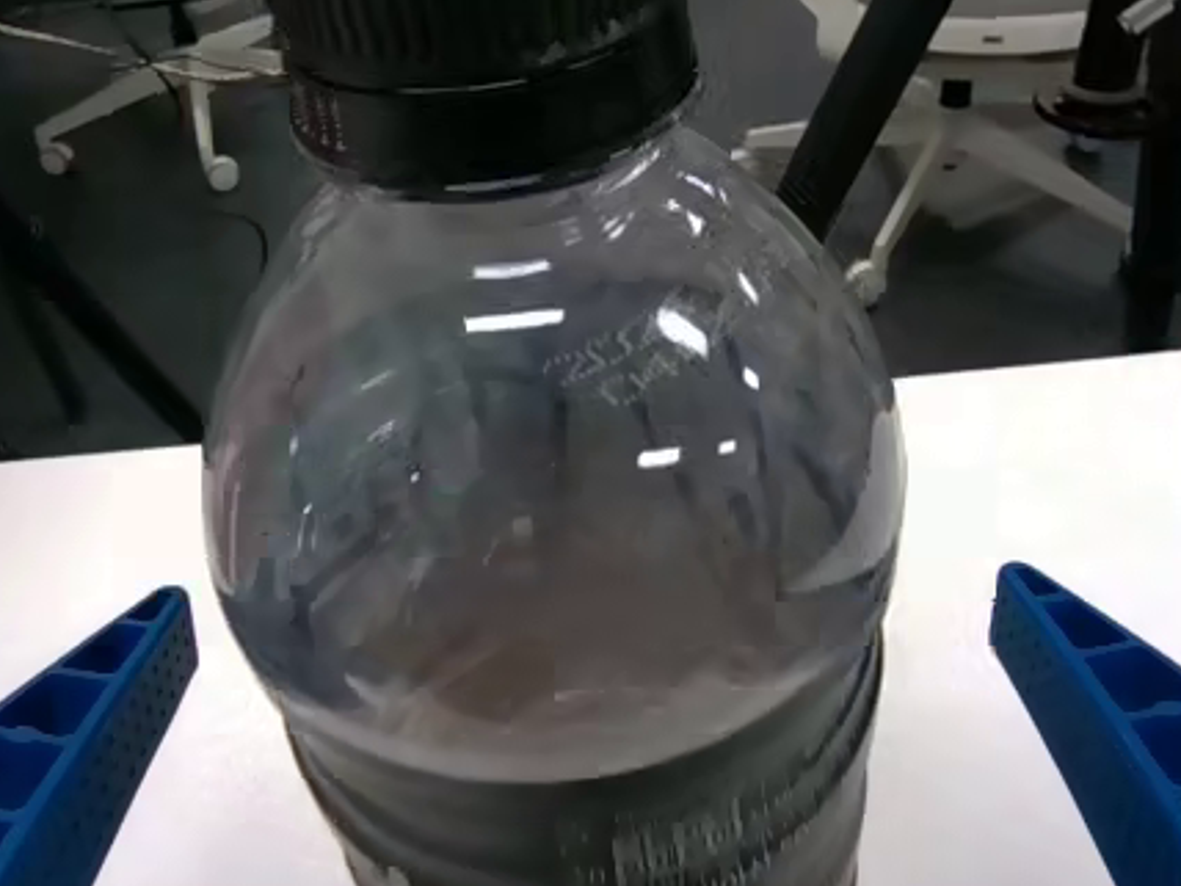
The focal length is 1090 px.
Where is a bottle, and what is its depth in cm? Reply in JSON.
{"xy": [558, 514], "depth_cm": 7.9}
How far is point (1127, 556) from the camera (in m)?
0.240
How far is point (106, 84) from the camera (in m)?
2.538
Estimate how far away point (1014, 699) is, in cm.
21.4
